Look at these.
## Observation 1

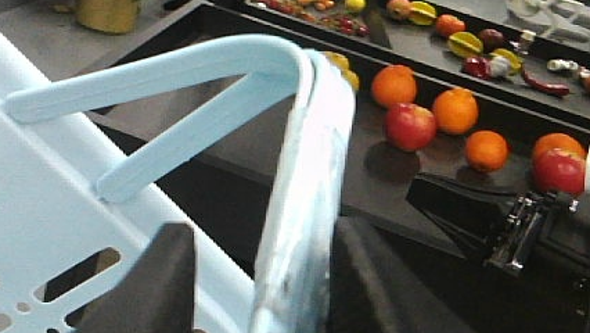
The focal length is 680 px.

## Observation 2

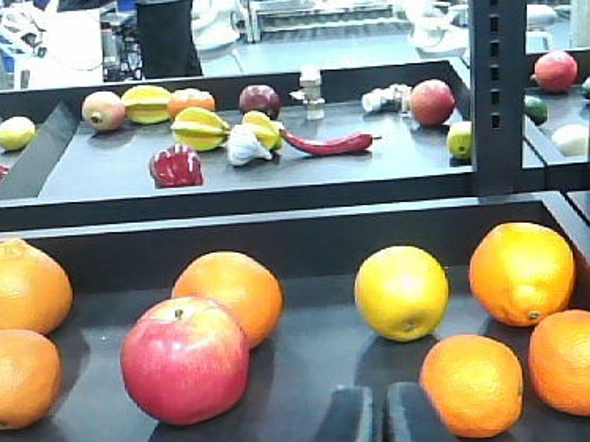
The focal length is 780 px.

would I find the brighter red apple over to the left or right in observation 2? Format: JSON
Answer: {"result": "left"}
